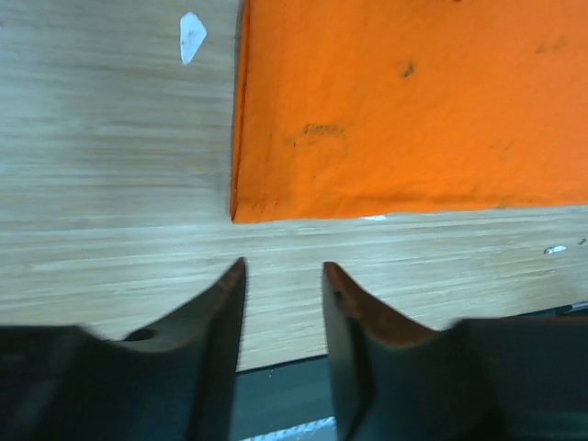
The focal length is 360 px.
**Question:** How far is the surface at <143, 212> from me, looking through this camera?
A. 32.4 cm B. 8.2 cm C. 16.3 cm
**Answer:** C. 16.3 cm

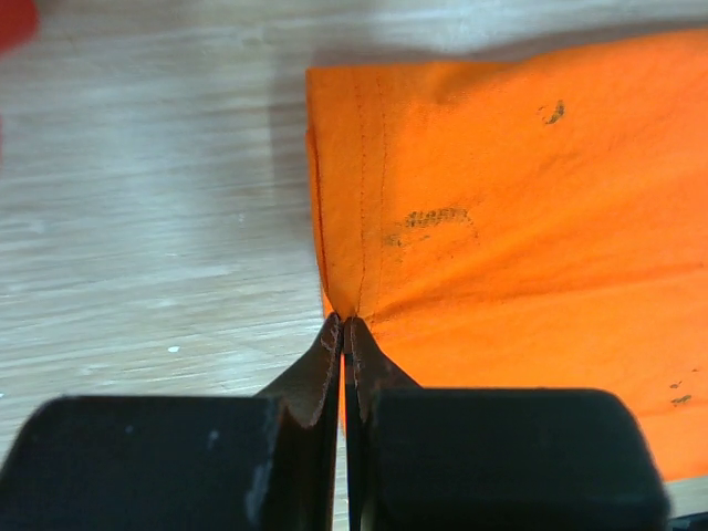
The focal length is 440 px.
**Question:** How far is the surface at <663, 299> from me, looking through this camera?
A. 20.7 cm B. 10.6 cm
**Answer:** A. 20.7 cm

